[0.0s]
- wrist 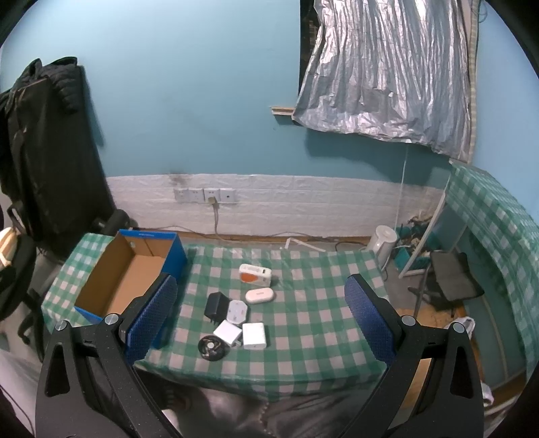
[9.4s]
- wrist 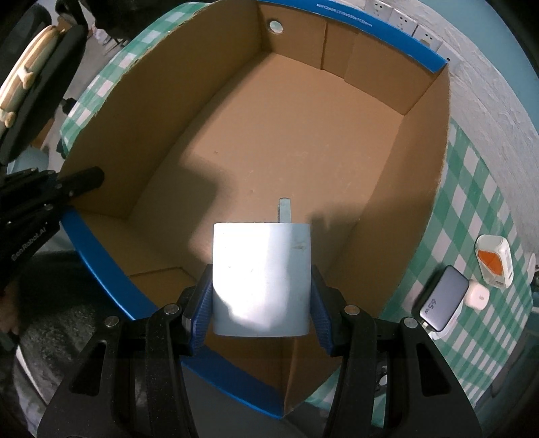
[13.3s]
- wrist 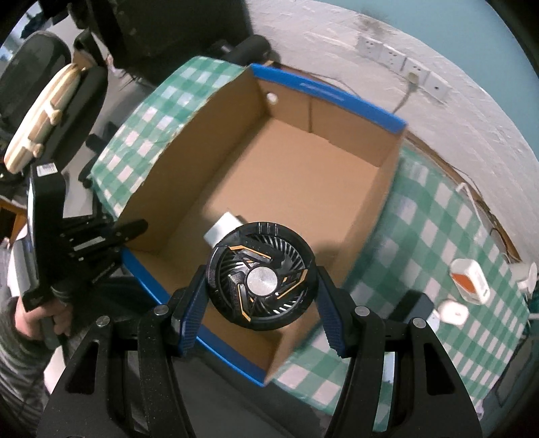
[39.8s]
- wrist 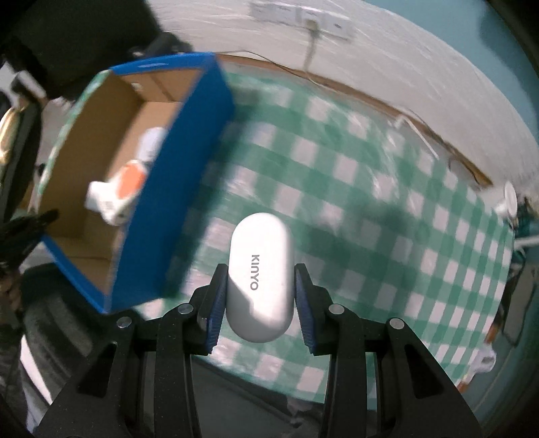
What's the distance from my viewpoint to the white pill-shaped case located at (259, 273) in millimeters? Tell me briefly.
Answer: Maybe 109 mm.
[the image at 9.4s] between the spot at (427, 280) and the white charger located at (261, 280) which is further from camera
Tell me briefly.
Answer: Looks like the spot at (427, 280).
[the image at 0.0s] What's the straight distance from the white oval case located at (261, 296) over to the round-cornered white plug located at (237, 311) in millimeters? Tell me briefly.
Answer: ~73 mm
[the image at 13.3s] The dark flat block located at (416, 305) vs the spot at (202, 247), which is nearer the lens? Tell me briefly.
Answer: The dark flat block located at (416, 305), it seems.
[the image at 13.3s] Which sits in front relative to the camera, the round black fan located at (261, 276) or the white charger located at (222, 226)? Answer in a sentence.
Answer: The round black fan is closer to the camera.
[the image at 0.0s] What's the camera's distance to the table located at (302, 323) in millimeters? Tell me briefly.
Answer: Roughly 475 mm from the viewpoint.
